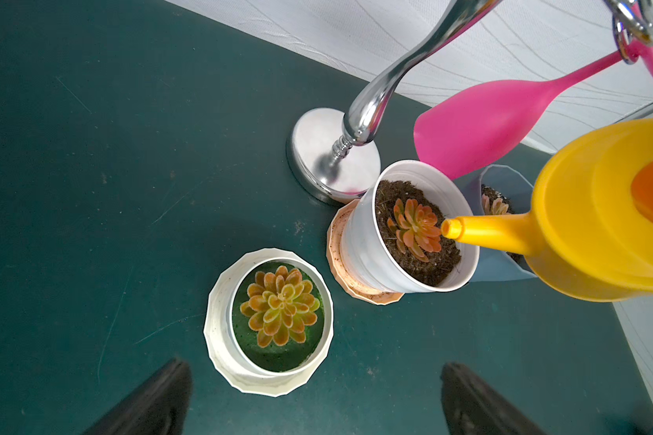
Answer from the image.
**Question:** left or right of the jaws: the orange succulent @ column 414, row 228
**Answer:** Should be right.

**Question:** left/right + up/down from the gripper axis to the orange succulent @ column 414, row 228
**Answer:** It's 9.8 cm to the right and 3.1 cm down.

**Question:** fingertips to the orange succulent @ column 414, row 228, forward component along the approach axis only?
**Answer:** Approximately 17.1 cm.

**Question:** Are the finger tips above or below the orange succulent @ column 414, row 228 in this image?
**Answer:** The finger tips appear below the orange succulent @ column 414, row 228 in the image.

